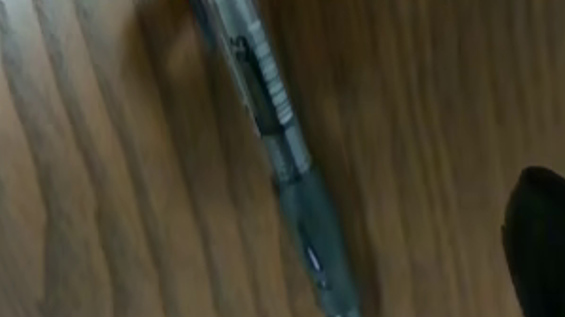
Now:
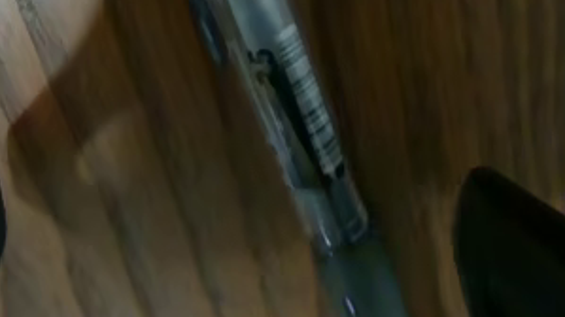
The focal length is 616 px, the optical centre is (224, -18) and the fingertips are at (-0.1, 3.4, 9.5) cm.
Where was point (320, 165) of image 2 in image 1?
[278, 117]
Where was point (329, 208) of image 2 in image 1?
[284, 148]
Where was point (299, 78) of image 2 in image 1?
[263, 55]
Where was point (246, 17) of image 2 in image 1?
[228, 15]
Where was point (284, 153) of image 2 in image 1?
[253, 111]
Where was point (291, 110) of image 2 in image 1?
[258, 78]
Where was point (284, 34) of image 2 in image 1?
[253, 27]
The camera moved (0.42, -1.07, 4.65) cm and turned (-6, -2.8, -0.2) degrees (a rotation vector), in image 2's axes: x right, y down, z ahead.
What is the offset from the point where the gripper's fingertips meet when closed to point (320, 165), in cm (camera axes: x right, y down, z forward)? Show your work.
Match in image 1: (278, 117)
Lens distortion: small
With the camera's turn undone = (278, 117) rotated by (6, 2.8, 0.2) degrees = (307, 51)
Shift in y = 51 - 165 = -114 px
Pixels from centre = 51 - (-18) = 69 px
Depth = (focal length · move down - pixels from centre · move ahead) / shift = (616 · (-1.07) - 69 · 4.65) / (-114) = (-659.12 - 320.85) / (-114) = -979.97 / (-114) = 8.6 cm
Right of the camera = (x - centre x) · depth / focal length = (320 - 224) · 8.6 / 616 = 1.3 cm
Down from the camera = (y - centre y) · depth / focal length = (165 - (-18)) · 8.6 / 616 = 2.6 cm
Offset = (right, down, depth) - fingertips = (1.3, 2.6, 8.6) - (-0.1, 3.4, 9.5) = (1.4, -0.8, -0.9) cm
Is that point where the fingertips would close? maybe
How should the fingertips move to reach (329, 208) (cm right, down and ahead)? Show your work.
Match in image 1: (284, 148)
Lens distortion: small
With the camera's turn undone = (284, 148) rotated by (6, 2.8, 0.2) degrees = (312, 81)
Shift in y = 81 - 208 = -127 px
Pixels from centre = 81 - (-18) = 99 px
Depth = (focal length · move down - pixels from centre · move ahead) / shift = (616 · (-1.07) - 99 · 4.65) / (-127) = (-659.12 - 460.35) / (-127) = -1119.47 / (-127) = 8.8 cm
Right of the camera = (x - centre x) · depth / focal length = (329 - 224) · 8.8 / 616 = 1.5 cm
Down from the camera = (y - centre y) · depth / focal length = (208 - (-18)) · 8.8 / 616 = 3.2 cm
Offset = (right, down, depth) - fingertips = (1.5, 3.2, 8.8) - (-0.1, 3.4, 9.5) = (1.6, -0.2, -0.7) cm
Is that point where the fingertips would close? yes
